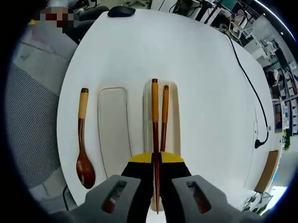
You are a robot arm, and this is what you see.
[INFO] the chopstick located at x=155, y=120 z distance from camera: 5 in.
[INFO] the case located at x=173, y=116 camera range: 6 in.
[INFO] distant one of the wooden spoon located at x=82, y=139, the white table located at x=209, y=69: The white table.
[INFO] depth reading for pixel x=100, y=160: 5 in.
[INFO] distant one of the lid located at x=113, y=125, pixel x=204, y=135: Pixel x=204, y=135.
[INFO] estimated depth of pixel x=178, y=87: 7 in.
